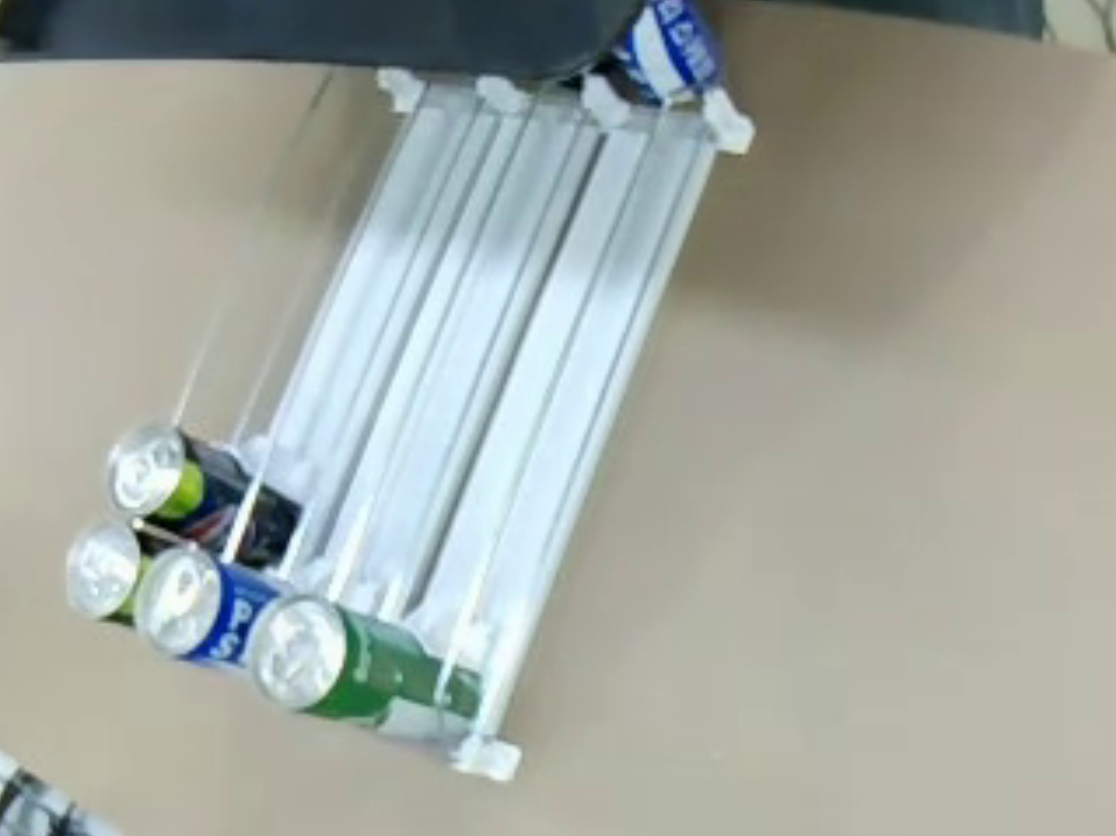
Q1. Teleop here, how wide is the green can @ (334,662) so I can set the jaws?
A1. 4.6 cm

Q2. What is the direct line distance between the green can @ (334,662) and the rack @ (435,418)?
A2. 21.2 cm

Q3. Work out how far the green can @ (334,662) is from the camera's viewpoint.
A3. 52.9 cm

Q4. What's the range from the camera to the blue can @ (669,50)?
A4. 64.8 cm

